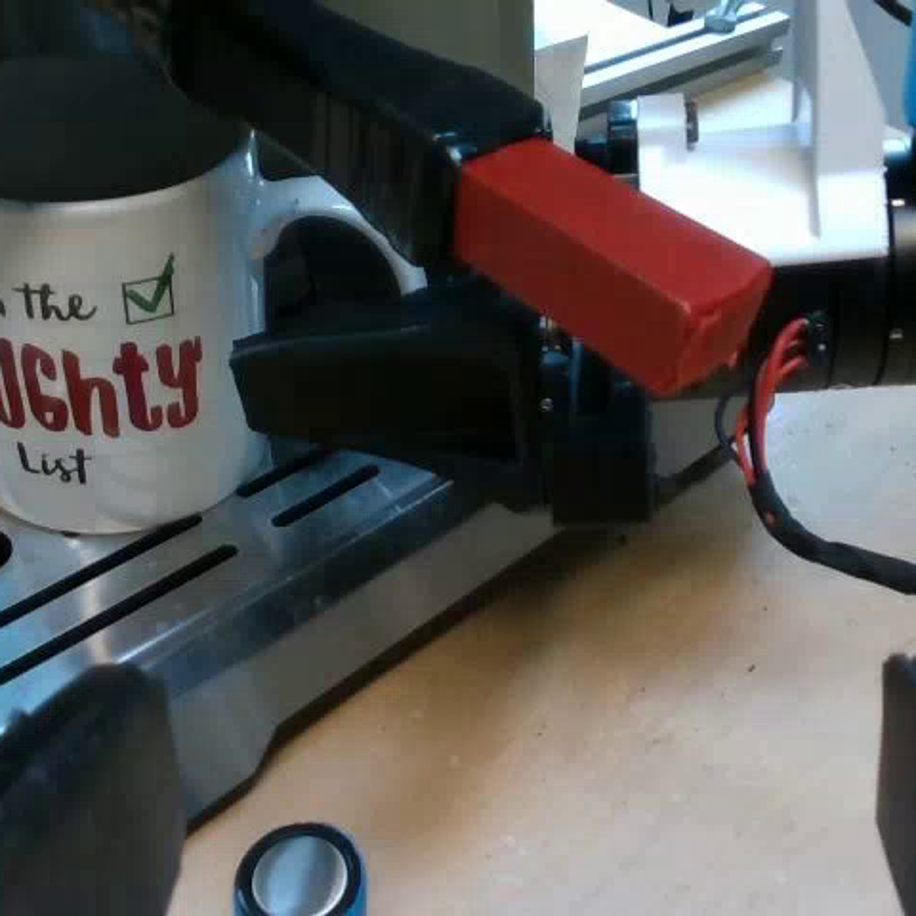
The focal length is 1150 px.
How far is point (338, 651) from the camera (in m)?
0.308
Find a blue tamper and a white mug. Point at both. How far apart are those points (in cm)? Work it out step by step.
Blue tamper: at (298, 874), depth ≈ 22.3 cm
White mug: at (73, 325), depth ≈ 25.6 cm
Offset across the image ≈ 12.3 cm
Depth offset = 25.6 − 22.3 = 3.3 cm
Straight-line distance = √(offset across the image² + depth offset²) = √(12.3² + 3.3²) = 12.7 cm
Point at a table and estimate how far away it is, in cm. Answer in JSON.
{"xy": [684, 687], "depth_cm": 35.4}
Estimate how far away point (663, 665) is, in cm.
35.9
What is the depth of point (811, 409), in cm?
46.7
